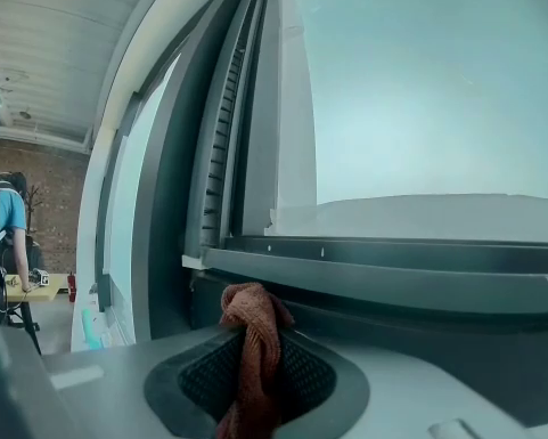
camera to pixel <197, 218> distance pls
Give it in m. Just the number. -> 0.134
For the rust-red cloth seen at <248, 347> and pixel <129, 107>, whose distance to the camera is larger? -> pixel <129, 107>
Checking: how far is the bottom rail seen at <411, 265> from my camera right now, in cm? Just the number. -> 6.8
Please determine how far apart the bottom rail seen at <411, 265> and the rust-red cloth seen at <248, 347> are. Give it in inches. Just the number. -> 3.7
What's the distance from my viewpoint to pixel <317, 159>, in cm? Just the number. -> 17.8
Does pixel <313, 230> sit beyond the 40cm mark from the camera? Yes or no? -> no
